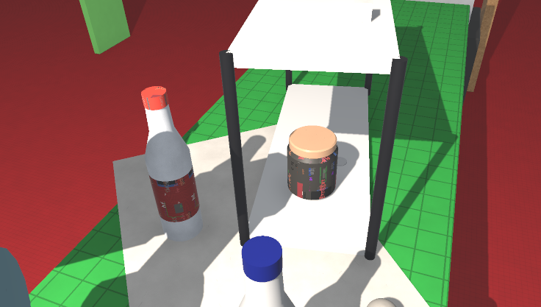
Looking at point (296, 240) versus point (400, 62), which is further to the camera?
point (296, 240)

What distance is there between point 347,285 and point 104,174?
1552 millimetres

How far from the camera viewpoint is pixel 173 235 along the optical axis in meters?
0.629

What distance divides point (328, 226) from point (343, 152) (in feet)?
0.620

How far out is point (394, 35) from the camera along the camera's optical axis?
0.479m

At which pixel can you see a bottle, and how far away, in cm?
(170, 170), 55.9 cm

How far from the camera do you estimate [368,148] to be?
781 millimetres

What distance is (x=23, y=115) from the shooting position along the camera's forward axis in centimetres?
231.9

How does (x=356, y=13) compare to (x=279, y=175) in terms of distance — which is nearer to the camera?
(x=356, y=13)

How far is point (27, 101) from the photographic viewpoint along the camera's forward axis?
2.453m

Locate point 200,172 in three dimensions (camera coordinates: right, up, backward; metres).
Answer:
(-0.125, -0.034, -0.768)

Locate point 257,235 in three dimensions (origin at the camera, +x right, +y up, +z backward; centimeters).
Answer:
(-1.8, -11.7, -61.8)

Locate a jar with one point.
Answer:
(312, 162)

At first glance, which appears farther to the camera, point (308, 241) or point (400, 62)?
point (308, 241)

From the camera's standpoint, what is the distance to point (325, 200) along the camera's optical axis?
2.205 feet

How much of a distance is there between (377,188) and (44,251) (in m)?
1.407

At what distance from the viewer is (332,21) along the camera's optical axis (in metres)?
0.522

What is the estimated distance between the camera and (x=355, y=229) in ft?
2.036

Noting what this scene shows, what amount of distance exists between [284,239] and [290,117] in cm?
33.1
